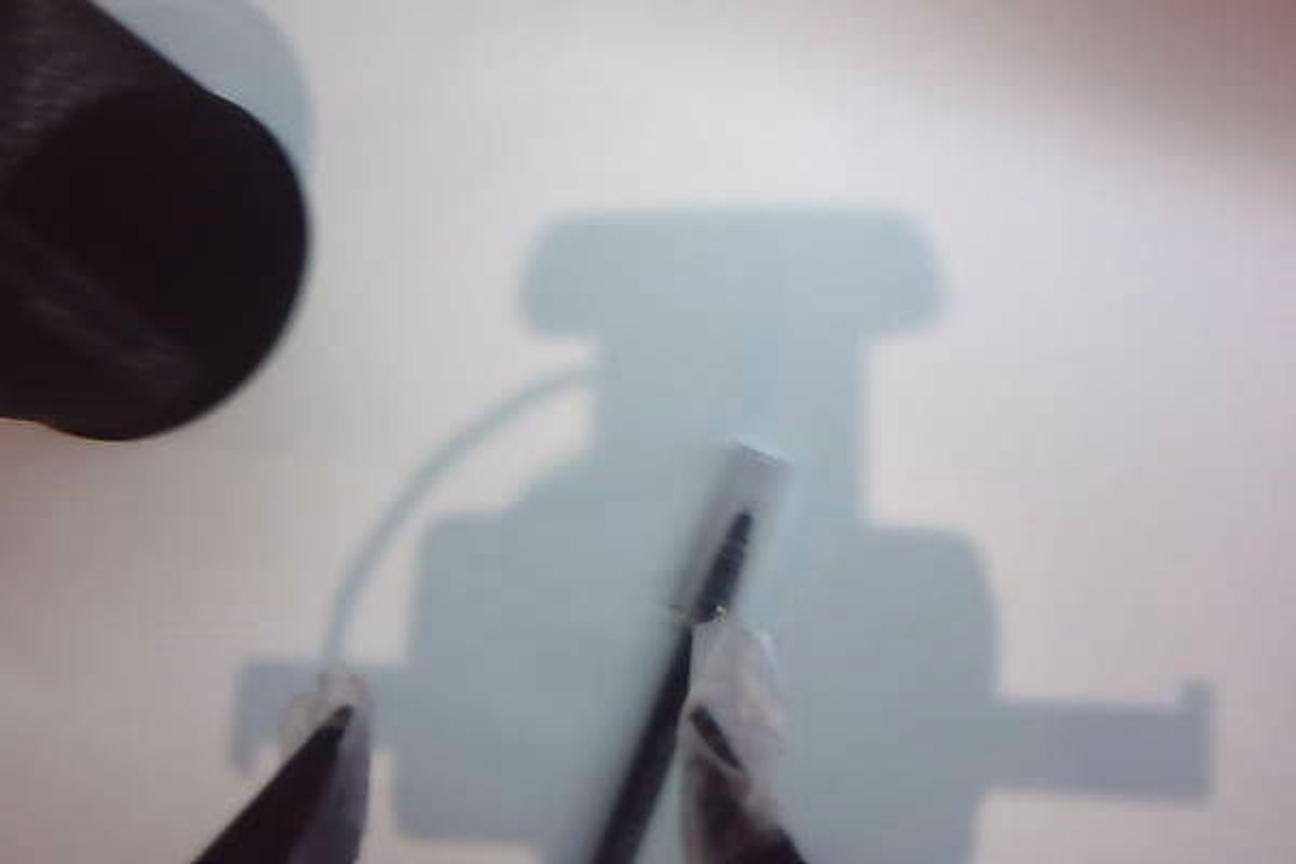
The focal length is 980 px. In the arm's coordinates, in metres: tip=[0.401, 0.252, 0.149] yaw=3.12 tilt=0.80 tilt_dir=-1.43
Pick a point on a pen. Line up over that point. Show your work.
Pen: pixel (659, 720)
Spot straight below the gripper: (660, 652)
Error right in the image ≈ 0.000 m
Error up in the image ≈ -0.013 m
Image right, in the arm's axes = (cos(yaw), sin(yaw)) = (cos(3.12), sin(3.12)) = (-1.000, 0.022)
Image up, in the arm's axes = (-sin(yaw), cos(yaw)) = (-0.022, -1.000)
Move = error right × image right + error up × image up = 0.000 × (-1.000, 0.022) + (-0.013) × (-0.022, -1.000) = (0.000, 0.013) m
Target = tip + move = (0.401, 0.252) + (0.000, 0.013) = (0.401, 0.265) m
Distance to move = √(0.000² + 0.013²) = 0.013 m
Already lined up (within 0.02 m)? 0.013 < 0.02, so yes
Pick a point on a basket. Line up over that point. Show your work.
Basket: pixel (87, 240)
Spot straight below the gripper: (660, 652)
Error right in the image ≈ -0.085 m
Error up in the image ≈ 0.065 m
Image right, in the arm's axes = (cos(yaw), sin(yaw)) = (cos(3.12), sin(3.12)) = (-1.000, 0.022)
Image up, in the arm's axes = (-sin(yaw), cos(yaw)) = (-0.022, -1.000)
Move = error right × image right + error up × image up = -0.085 × (-1.000, 0.022) + 0.065 × (-0.022, -1.000) = (0.084, -0.067) m
Target = tip + move = (0.401, 0.252) + (0.084, -0.067) = (0.485, 0.185) m
Distance to move = √(0.084² + (-0.067)²) = 0.107 m
Already lined up (within 0.02 m)? 0.107 ≥ 0.02, so no
